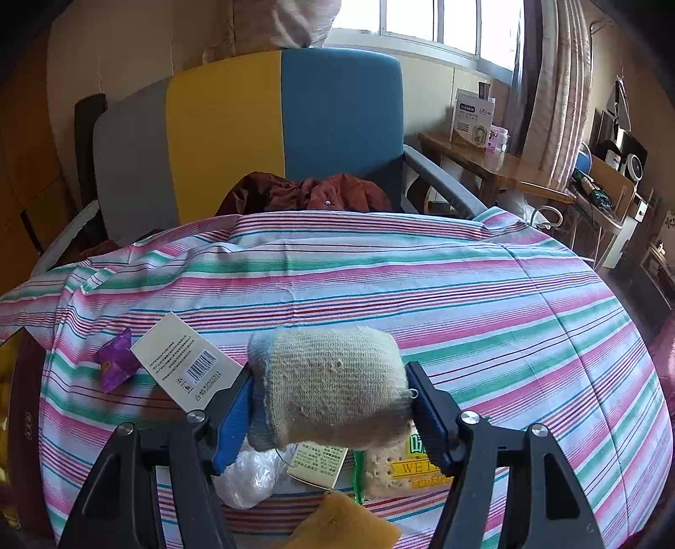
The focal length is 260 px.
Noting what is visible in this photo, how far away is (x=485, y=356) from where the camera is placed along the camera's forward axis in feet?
0.713

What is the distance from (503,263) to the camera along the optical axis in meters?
0.318

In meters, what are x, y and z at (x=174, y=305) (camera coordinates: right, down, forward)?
(-0.175, 0.012, 0.249)

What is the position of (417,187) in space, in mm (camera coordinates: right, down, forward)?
(392, -494, 1076)

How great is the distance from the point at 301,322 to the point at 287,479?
0.143m

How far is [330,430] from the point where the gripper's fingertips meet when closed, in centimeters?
4.1

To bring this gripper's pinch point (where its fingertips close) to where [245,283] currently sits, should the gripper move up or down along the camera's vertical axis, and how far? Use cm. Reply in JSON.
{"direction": "up", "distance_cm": 4.9}

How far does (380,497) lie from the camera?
131mm

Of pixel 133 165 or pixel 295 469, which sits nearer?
pixel 295 469

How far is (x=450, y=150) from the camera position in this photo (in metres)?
0.718

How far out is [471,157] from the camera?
2.223 ft

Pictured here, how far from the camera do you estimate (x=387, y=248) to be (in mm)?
327

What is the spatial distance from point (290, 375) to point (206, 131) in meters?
0.812

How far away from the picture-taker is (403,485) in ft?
0.431

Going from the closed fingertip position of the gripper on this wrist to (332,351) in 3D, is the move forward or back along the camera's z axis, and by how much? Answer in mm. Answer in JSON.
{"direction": "back", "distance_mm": 28}

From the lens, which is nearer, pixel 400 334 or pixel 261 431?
pixel 261 431

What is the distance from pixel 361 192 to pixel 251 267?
41.2 cm

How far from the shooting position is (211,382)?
0.481 ft

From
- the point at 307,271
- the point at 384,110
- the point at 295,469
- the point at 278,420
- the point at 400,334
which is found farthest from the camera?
the point at 384,110

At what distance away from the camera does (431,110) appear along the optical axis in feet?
2.844

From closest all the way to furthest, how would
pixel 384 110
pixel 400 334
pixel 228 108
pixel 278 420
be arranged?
pixel 278 420 < pixel 400 334 < pixel 228 108 < pixel 384 110

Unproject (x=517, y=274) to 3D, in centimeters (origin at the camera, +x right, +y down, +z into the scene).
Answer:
(26.6, -2.9, 30.3)

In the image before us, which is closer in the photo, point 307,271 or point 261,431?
point 261,431

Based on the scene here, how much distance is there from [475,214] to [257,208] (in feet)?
1.434

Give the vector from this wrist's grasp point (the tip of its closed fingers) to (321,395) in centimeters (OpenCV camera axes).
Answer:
(-0.5, 0.1, -3.7)

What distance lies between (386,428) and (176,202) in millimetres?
897

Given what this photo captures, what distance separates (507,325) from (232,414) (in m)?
0.285
